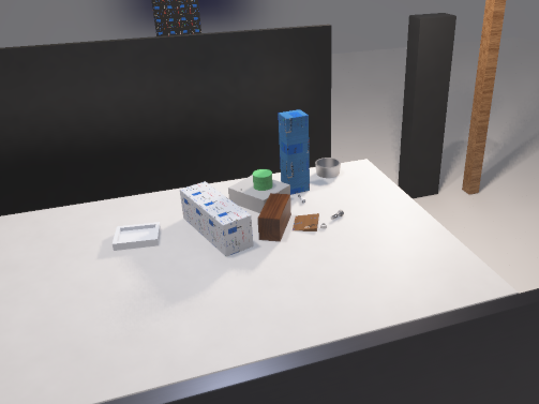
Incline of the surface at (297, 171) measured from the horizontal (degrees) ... 90
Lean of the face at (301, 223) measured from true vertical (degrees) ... 81
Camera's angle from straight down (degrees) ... 62
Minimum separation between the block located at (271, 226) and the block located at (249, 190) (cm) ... 0.9
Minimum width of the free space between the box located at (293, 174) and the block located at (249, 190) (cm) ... 1.2
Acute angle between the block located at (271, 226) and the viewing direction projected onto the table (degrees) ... 15
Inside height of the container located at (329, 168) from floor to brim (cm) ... 2.5
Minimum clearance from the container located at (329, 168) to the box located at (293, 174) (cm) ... 5.1
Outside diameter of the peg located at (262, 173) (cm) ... 4.2
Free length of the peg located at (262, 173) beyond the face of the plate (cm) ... 3.2
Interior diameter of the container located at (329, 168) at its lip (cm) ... 5.4
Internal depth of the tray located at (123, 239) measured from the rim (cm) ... 0.8
